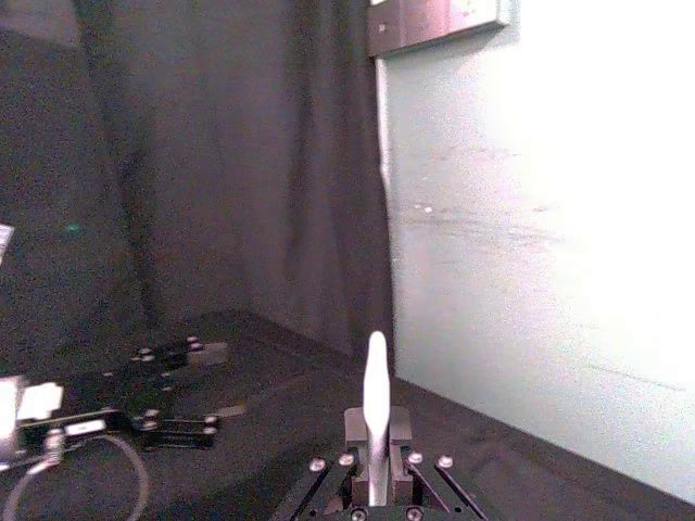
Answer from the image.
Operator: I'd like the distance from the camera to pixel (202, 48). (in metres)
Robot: 0.720 m
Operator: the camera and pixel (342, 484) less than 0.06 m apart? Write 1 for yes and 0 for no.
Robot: 0
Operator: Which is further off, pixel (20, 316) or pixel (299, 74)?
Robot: Pixel (299, 74)
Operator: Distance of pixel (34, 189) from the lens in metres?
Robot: 0.639 m
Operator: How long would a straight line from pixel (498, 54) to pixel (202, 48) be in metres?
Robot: 0.490 m
